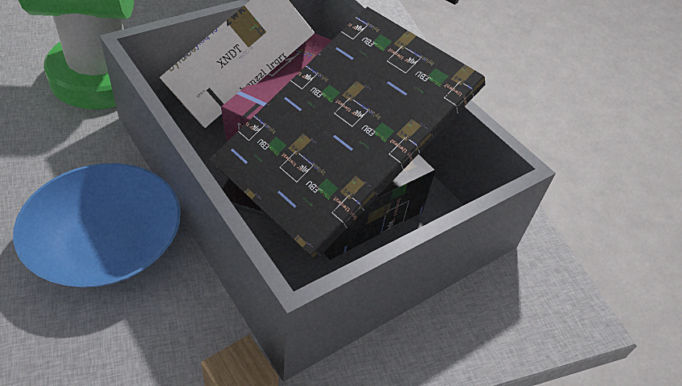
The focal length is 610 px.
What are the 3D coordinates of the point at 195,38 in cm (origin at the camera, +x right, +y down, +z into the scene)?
(-17.2, -18.3, 71.6)

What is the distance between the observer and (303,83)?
606mm

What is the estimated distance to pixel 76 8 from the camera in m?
0.667

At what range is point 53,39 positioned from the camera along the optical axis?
0.840 metres

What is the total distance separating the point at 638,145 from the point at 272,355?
5.219ft

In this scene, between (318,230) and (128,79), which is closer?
(318,230)

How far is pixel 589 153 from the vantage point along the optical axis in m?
1.746

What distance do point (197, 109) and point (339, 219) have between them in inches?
8.77

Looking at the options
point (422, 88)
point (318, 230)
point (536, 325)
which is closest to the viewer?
point (318, 230)

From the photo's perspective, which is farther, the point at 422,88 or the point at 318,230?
the point at 422,88

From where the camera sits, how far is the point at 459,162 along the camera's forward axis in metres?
0.680

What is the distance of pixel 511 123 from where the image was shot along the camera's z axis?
1803 millimetres

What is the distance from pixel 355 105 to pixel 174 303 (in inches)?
10.19

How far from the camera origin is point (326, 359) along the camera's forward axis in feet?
1.844

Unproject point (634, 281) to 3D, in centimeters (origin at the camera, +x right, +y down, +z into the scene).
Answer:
(70.5, 21.2, 145.5)

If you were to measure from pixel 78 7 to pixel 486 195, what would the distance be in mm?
484

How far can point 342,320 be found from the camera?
52.5cm

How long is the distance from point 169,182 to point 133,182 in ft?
0.143

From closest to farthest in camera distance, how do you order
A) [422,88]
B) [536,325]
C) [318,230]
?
[318,230]
[422,88]
[536,325]

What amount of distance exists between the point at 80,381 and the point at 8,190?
251mm

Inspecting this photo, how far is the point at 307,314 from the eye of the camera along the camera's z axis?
0.476 meters

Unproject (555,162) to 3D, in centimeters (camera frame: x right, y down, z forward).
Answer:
(60.5, -8.7, 170.9)

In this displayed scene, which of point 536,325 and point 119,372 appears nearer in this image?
point 119,372
